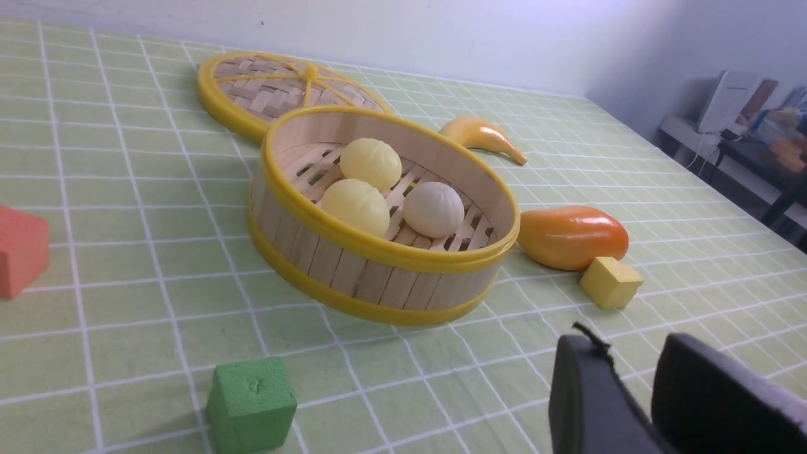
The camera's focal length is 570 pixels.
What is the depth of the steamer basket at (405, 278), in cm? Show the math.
True size ~ 19.1 cm
Edges: (261, 167), (498, 268)
Size in pixels = sqrt((498 - 261)**2 + (268 - 167)**2) = 258 px
Distance = focal length * true size / size in pixels = 570 * 19.1 / 258 = 42.2 cm
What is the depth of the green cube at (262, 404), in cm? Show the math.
True size ~ 4.8 cm
Edges: (207, 413), (296, 399)
Size in pixels = sqrt((296 - 207)**2 + (413 - 399)**2) = 90 px
Distance = focal length * true size / size in pixels = 570 * 4.8 / 90 = 30.4 cm
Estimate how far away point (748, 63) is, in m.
1.336
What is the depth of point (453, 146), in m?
0.540
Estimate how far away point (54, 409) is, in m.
0.281
